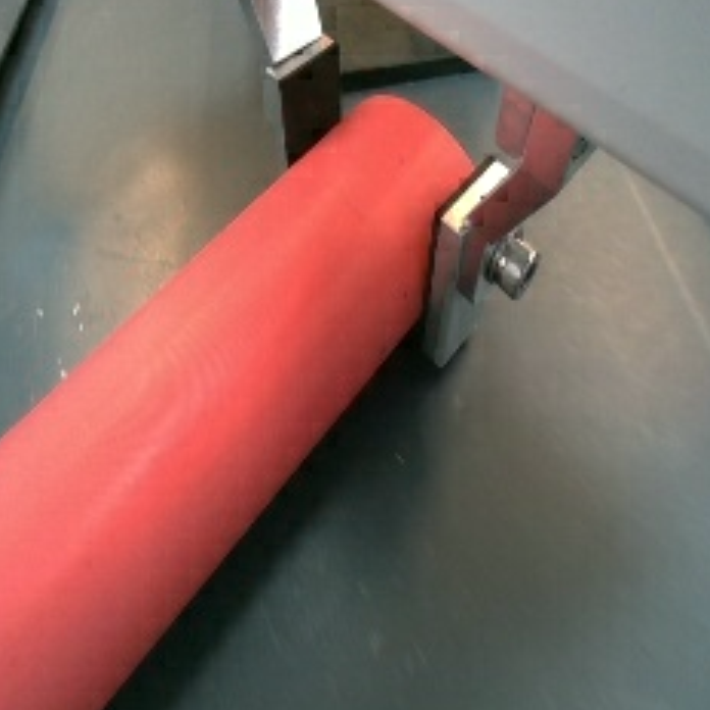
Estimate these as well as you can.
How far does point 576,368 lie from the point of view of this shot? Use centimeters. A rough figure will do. Roughly 14 cm from the viewpoint.
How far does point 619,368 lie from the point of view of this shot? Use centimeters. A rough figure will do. Roughly 14 cm from the viewpoint.
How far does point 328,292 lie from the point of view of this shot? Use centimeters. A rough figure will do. Roughly 12 cm from the viewpoint.
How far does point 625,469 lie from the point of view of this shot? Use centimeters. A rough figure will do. Roughly 12 cm from the viewpoint.
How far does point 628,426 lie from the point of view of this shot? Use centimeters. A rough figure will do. Roughly 13 cm from the viewpoint.
